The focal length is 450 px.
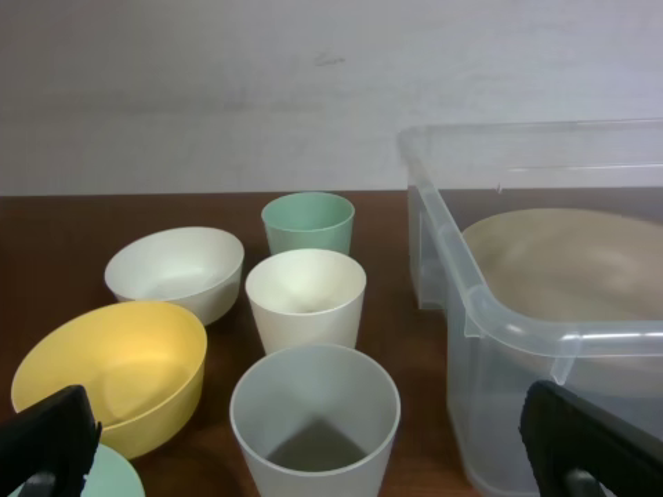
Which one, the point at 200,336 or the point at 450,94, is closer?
the point at 200,336

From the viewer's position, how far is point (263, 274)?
305 millimetres

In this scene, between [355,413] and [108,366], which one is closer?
[355,413]

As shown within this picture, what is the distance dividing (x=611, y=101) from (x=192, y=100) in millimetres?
529

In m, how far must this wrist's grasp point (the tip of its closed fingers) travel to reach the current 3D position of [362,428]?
0.167

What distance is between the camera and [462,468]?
26.8 cm

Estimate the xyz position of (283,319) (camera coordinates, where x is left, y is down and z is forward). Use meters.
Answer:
(0.029, 0.042, 0.265)

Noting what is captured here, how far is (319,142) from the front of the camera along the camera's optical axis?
1.978 feet

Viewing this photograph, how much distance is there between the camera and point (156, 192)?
2.126 ft

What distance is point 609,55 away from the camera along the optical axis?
0.538 meters

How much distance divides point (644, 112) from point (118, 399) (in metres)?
0.659

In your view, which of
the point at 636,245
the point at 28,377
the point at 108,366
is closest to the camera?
the point at 28,377

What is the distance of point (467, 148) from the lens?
0.397 m

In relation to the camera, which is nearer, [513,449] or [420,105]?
[513,449]

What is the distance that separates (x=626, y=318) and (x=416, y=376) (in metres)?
0.169

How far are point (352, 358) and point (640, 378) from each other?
126 millimetres

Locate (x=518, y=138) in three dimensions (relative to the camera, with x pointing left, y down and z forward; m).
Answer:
(-0.161, -0.095, 0.392)

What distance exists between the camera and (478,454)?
9.94 inches

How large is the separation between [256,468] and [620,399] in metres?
0.162

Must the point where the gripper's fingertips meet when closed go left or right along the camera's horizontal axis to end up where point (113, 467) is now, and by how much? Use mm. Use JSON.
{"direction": "left", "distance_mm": 106}

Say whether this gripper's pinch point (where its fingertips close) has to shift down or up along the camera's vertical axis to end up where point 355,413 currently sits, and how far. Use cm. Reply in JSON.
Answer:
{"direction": "down", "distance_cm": 5.7}

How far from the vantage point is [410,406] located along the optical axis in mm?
307

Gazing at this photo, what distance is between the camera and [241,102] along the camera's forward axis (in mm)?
582

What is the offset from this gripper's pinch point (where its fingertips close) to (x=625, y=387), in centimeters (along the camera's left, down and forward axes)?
(-12.9, 2.5, 9.8)

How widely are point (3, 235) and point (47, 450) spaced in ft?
1.991

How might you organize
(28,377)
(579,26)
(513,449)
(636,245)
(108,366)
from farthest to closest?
(579,26), (636,245), (108,366), (28,377), (513,449)

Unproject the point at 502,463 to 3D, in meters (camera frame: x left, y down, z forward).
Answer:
(-0.093, 0.117, 0.246)
